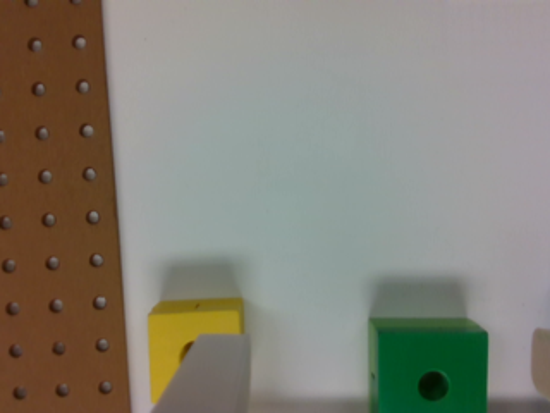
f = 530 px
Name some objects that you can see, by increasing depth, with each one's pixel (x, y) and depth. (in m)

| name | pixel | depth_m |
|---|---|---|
| yellow cube | [172, 326] | 0.285 |
| green cube | [418, 365] | 0.287 |
| brown pegboard | [62, 324] | 0.310 |

